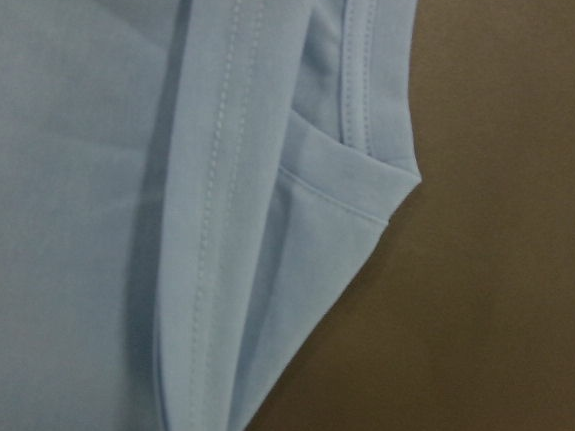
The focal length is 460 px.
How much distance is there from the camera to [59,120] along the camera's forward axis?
0.436 ft

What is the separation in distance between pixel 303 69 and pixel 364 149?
32 mm

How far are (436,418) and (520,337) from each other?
41 millimetres

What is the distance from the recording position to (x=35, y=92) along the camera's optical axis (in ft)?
0.431

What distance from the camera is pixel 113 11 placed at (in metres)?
0.135

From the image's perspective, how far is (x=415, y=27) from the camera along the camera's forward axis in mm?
153

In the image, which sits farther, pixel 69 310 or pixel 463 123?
pixel 463 123

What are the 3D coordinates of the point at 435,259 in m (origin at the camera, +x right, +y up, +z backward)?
(0.050, -0.015, -0.155)

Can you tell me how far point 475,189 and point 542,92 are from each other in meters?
0.044

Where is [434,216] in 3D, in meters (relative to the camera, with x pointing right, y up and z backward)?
(0.050, 0.000, -0.155)

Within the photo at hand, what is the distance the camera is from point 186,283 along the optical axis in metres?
0.138

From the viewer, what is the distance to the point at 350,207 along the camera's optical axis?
14.8 centimetres

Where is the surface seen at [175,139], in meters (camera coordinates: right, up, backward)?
(-0.033, 0.023, -0.138)

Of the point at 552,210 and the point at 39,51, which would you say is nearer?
the point at 39,51

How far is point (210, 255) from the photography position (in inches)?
5.47

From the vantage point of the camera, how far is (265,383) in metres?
0.144

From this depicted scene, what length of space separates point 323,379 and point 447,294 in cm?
5.1

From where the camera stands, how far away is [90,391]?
0.438ft

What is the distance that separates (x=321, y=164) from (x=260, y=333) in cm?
5.6

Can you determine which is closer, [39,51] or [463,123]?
[39,51]
